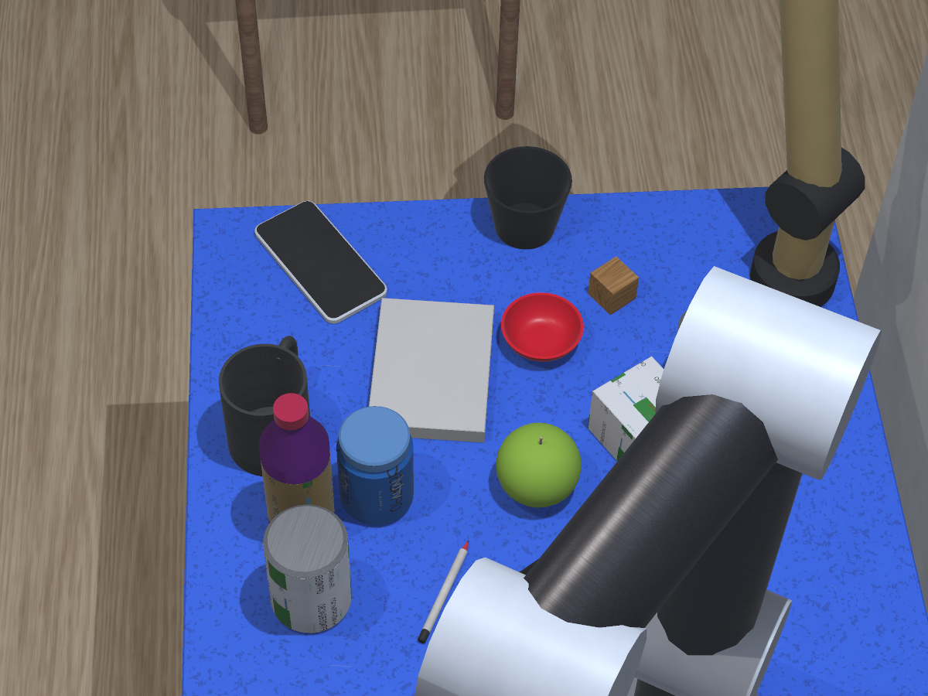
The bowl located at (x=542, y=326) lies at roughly 1.92 meters from the camera.
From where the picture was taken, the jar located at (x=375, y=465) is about 1.70 meters away.
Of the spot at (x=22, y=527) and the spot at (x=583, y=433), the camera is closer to the spot at (x=583, y=433).
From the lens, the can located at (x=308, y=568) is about 1.63 meters away.
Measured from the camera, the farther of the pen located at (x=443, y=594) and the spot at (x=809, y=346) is the pen located at (x=443, y=594).
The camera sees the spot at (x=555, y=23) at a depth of 3.04 meters.
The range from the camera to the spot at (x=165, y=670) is 2.36 meters.
